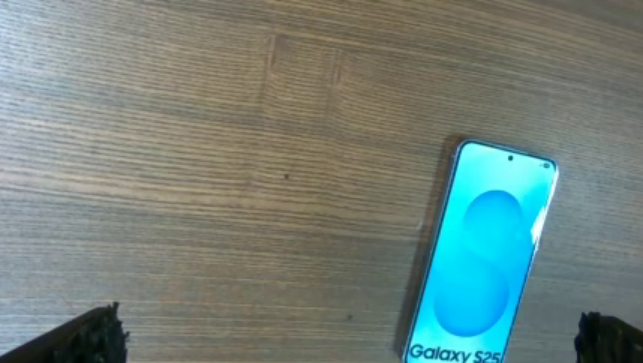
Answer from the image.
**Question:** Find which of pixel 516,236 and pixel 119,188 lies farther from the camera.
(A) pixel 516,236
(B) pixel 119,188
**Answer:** A

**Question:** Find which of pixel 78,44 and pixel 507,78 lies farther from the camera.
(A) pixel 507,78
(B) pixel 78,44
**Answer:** A

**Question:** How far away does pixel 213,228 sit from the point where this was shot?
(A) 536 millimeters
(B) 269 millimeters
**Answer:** B

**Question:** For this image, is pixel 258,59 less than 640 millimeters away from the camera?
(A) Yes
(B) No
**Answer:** A

